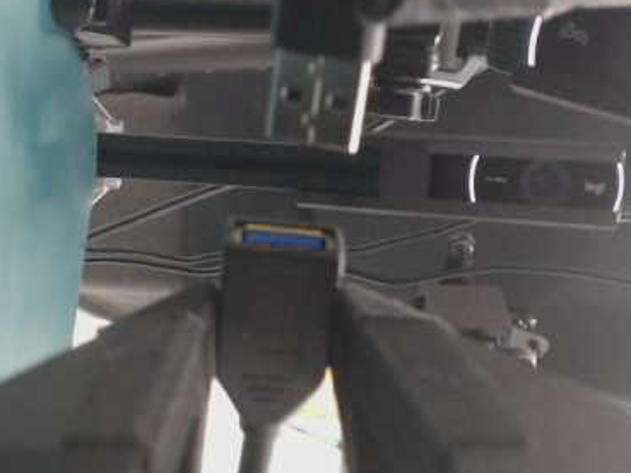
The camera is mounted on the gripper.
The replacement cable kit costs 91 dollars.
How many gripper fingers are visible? Two gripper fingers are visible.
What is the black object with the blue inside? A USB connector
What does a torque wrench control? It controls how tightly a bolt or nut is turned.
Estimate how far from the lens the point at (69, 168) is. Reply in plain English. Depth: 545 mm.
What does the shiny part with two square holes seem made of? Metal
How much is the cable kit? 91 dollars
